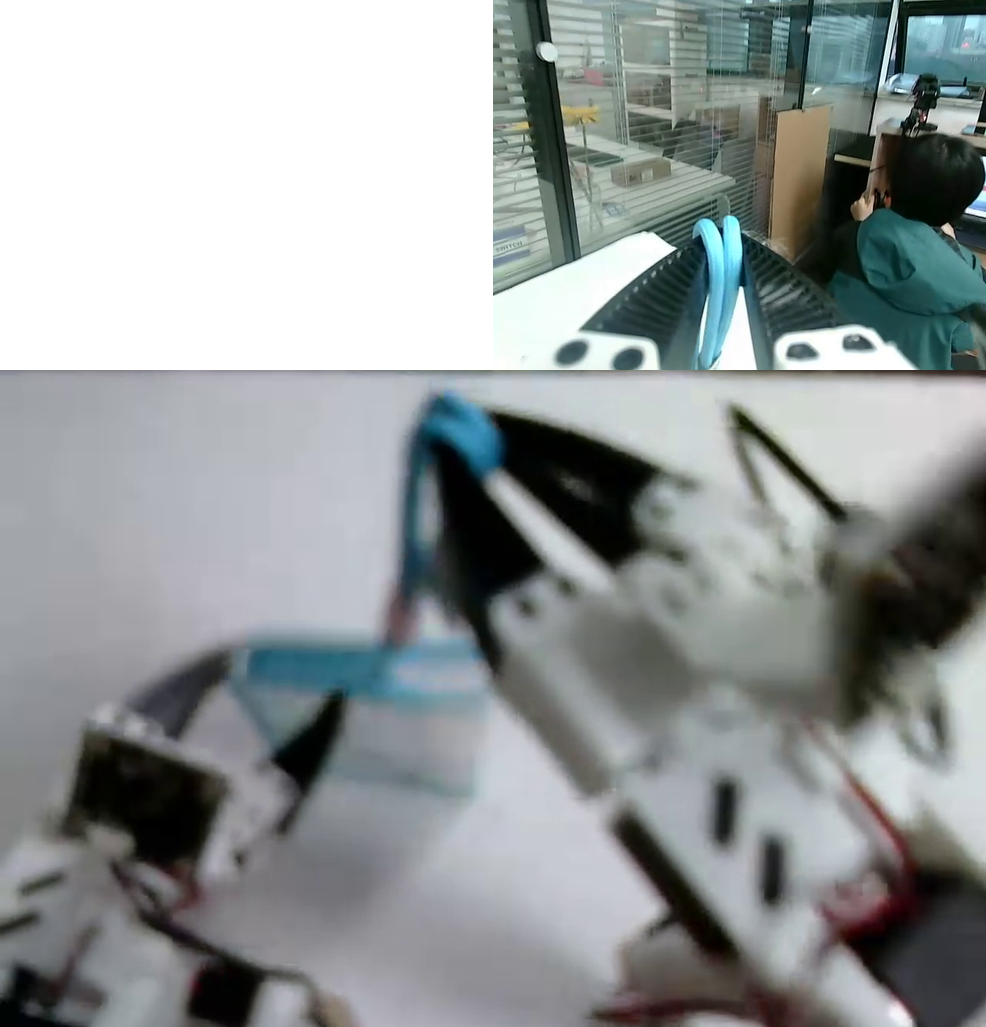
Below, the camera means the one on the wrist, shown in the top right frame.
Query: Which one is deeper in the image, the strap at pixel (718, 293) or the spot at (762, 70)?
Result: the spot at (762, 70)
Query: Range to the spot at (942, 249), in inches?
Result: 32.5 in
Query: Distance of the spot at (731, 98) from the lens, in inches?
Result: 44.1 in
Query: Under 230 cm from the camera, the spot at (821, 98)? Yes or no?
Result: yes
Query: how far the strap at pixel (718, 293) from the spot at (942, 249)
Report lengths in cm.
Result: 87.1 cm
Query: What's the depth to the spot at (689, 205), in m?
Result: 1.096 m
